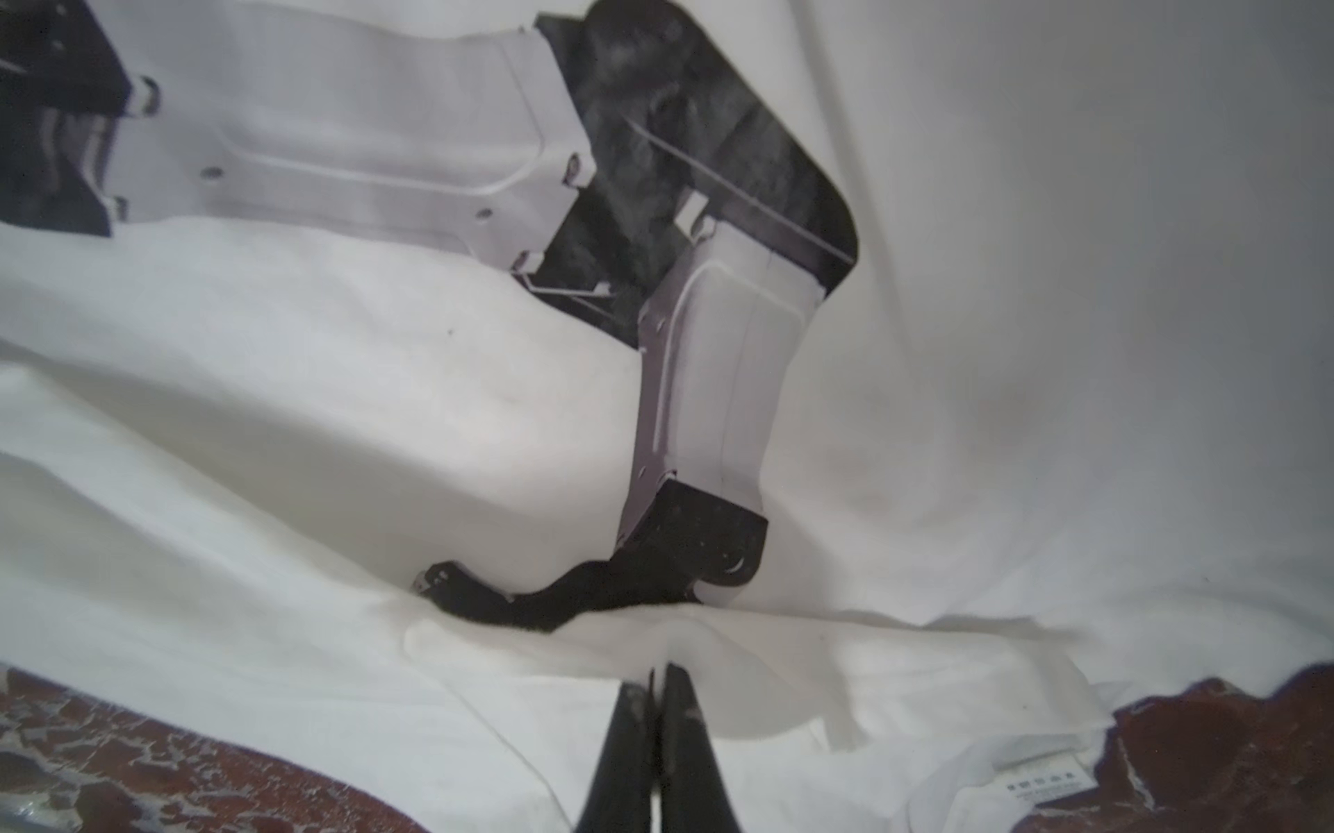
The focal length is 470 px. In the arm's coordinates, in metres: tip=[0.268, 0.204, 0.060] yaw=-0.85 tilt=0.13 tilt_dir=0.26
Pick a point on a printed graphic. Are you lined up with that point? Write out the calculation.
Printed graphic: at (706, 376)
Spot straight below the gripper: (635, 538)
Gap right in the picture: about 0.019 m
Gap up in the picture: about 0.047 m
Picture right, in the arm's axes = (cos(yaw), sin(yaw)) = (cos(-0.85), sin(-0.85)) = (0.660, -0.751)
Picture up, in the arm's axes = (-sin(yaw), cos(yaw)) = (0.751, 0.660)
Move = gap right * picture right + gap up * picture up = 0.019 * (0.660, -0.751) + 0.047 * (0.751, 0.660) = (0.048, 0.017) m
New position = tip + move = (0.268, 0.204) + (0.048, 0.017) = (0.316, 0.221) m
Length of the move = sqrt(0.048^2 + 0.017^2) = 0.051 m
Lined up (within 0.02 m)? 0.051 >= 0.02, so no
